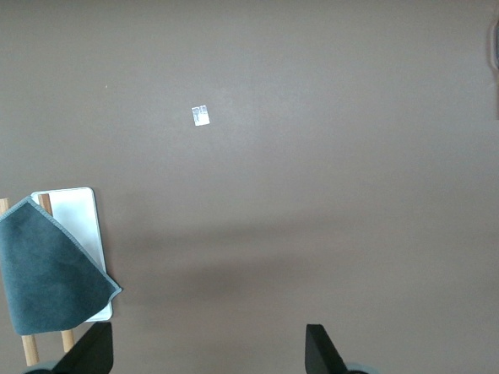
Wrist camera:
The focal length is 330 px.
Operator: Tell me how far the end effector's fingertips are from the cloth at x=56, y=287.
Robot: 15.5 inches
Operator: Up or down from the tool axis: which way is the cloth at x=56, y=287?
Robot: down
